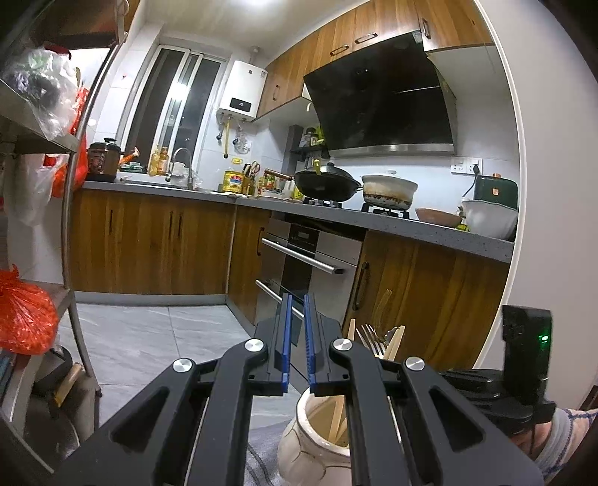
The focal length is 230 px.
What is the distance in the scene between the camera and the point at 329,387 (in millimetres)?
71

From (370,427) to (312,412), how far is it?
0.416 feet

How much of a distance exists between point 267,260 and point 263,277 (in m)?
0.098

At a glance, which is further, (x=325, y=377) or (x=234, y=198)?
(x=234, y=198)

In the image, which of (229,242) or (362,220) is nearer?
(362,220)

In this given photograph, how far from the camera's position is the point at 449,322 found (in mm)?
427

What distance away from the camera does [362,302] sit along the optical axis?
0.647m

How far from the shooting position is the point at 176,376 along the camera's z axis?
61 mm

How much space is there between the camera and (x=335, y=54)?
101.2cm

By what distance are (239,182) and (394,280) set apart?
151.7 cm

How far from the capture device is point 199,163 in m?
1.793

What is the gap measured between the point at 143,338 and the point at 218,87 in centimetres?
220.8

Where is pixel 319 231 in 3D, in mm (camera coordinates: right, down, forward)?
(83, -51, 826)

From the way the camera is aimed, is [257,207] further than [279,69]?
No

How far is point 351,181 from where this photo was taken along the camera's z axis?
1107 millimetres

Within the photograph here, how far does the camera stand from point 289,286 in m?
0.962

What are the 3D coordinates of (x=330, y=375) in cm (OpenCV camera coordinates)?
(1.2, 4.6, 7.2)

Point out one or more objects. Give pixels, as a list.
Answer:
- cream jar [314,445]
